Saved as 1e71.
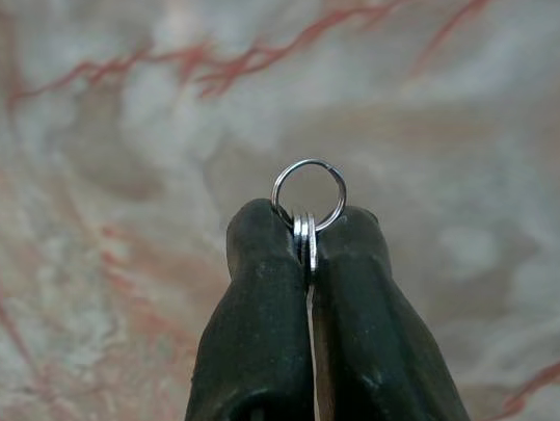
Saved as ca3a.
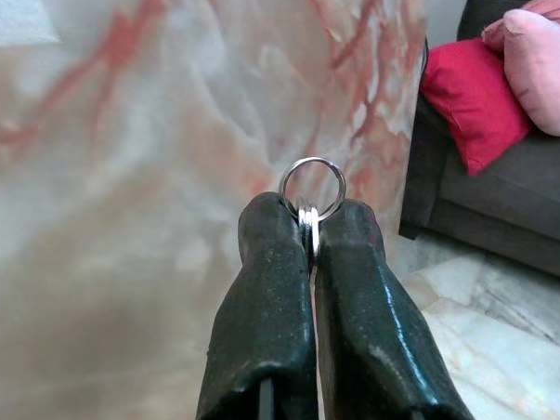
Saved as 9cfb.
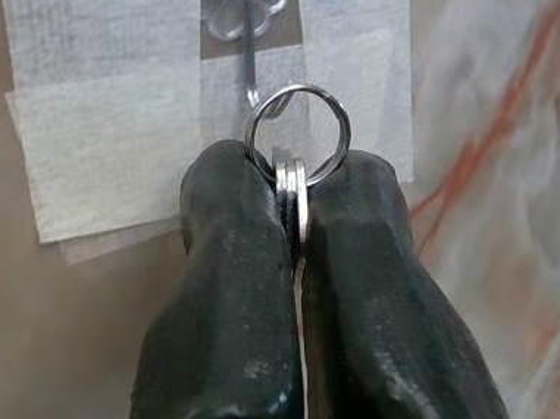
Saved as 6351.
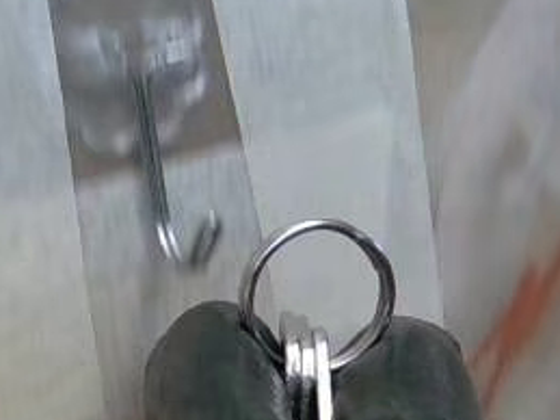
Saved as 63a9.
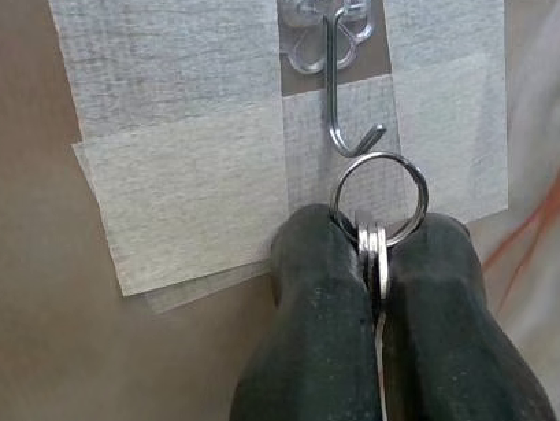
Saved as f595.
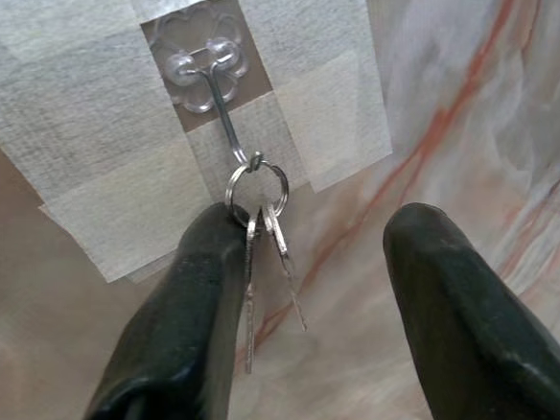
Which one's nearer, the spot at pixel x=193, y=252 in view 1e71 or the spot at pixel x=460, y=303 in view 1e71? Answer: The spot at pixel x=460, y=303 in view 1e71
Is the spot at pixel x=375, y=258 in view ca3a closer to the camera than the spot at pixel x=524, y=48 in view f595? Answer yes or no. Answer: Yes
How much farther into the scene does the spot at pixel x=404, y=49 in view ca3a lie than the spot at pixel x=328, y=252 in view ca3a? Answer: 30.5 cm
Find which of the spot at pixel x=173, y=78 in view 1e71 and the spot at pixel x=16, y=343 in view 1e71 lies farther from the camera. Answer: The spot at pixel x=16, y=343 in view 1e71
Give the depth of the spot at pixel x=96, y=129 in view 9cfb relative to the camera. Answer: 10.7 cm
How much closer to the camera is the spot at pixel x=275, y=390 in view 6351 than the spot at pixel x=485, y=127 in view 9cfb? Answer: 9.4 cm
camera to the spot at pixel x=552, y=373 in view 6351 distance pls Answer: 18.7 cm
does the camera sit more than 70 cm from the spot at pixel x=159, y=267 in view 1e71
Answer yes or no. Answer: No
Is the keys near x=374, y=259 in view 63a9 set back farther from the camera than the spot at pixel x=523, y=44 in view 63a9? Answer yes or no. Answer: No
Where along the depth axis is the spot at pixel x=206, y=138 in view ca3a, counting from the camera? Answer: 18.8 cm
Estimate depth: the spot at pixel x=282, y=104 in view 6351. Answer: 12.8 cm
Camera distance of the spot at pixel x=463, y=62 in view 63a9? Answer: 12.3 cm
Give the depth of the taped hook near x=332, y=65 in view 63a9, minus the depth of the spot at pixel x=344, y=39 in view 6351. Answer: -2.7 cm
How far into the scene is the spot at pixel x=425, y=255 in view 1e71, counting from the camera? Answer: 19.8 cm
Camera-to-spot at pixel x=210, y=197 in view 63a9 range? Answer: 10.4 cm
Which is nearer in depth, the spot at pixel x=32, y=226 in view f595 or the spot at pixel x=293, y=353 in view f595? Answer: The spot at pixel x=32, y=226 in view f595
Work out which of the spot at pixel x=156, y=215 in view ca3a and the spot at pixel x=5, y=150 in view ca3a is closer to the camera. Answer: The spot at pixel x=5, y=150 in view ca3a
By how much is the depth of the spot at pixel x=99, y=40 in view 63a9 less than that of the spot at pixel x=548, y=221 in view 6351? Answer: 8.8 cm
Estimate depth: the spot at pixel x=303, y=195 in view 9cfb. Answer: 9.7 cm
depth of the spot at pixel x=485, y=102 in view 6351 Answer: 15.7 cm
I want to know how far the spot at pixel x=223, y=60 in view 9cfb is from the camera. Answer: 11.9 cm
